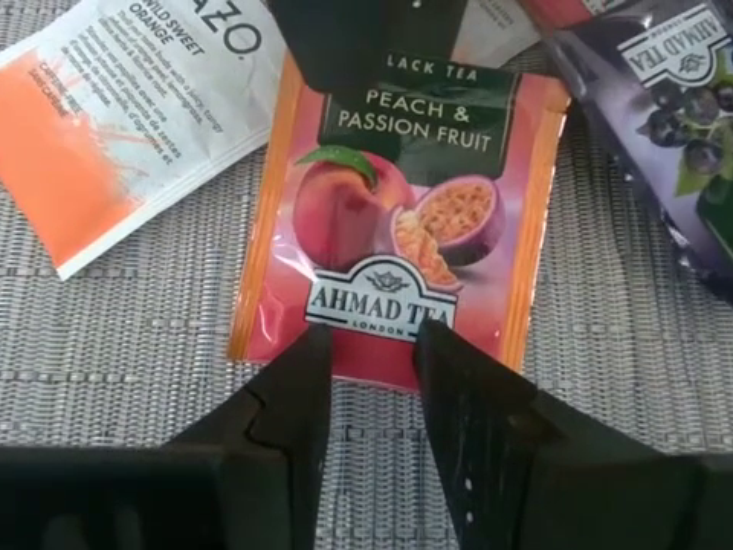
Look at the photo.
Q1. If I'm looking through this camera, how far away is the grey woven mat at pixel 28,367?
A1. ~0.112 m

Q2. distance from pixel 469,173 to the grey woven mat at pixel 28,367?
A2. ~0.110 m

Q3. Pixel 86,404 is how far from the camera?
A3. ~0.110 m

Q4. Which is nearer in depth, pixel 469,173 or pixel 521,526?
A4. Pixel 521,526

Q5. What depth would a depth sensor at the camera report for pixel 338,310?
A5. ~0.102 m

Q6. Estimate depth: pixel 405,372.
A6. ~0.103 m

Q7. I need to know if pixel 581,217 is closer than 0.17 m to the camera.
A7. Yes

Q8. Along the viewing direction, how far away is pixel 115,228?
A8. ~0.119 m

